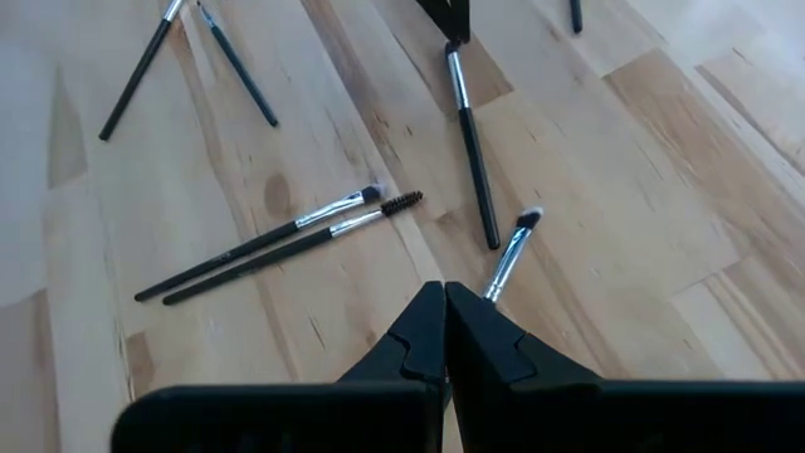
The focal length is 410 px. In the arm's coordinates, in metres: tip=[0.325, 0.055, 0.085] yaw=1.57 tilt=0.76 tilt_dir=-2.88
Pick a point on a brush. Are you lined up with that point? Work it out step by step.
Brush: at (404, 201)
Spot straight below the gripper: (481, 337)
Offset right in the image: about -0.036 m
Offset up in the image: about 0.073 m
Image right, in the arm's axes = (cos(yaw), sin(yaw)) = (cos(1.57), sin(1.57)) = (0.001, 1.000)
Image up, in the arm's axes = (-sin(yaw), cos(yaw)) = (-1.000, 0.001)
Move = offset right * image right + offset up * image up = -0.036 * (0.001, 1.000) + 0.073 * (-1.000, 0.001) = (-0.073, -0.036) m
New position = tip + move = (0.325, 0.055) + (-0.073, -0.036) = (0.252, 0.019) m
Distance to move = sqrt((-0.073)^2 + (-0.036)^2) = 0.081 m
Lined up (within 0.02 m)? 0.081 >= 0.02, so no
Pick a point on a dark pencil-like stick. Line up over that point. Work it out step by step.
Dark pencil-like stick: at (222, 39)
Spot straight below the gripper: (481, 337)
Offset right in the image: about -0.169 m
Offset up in the image: about 0.209 m
Image right, in the arm's axes = (cos(yaw), sin(yaw)) = (cos(1.57), sin(1.57)) = (0.001, 1.000)
Image up, in the arm's axes = (-sin(yaw), cos(yaw)) = (-1.000, 0.001)
Move = offset right * image right + offset up * image up = -0.169 * (0.001, 1.000) + 0.209 * (-1.000, 0.001) = (-0.209, -0.169) m
New position = tip + move = (0.325, 0.055) + (-0.209, -0.169) = (0.116, -0.114) m
Distance to move = sqrt((-0.209)^2 + (-0.169)^2) = 0.269 m
Lined up already (within 0.02 m)? 0.269 >= 0.02, so no
